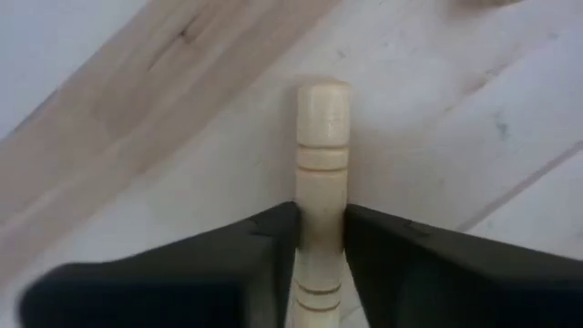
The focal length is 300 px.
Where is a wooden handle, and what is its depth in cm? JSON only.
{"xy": [324, 101], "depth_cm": 8.6}
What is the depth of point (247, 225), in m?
0.07
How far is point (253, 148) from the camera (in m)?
0.10
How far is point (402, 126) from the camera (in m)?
0.10
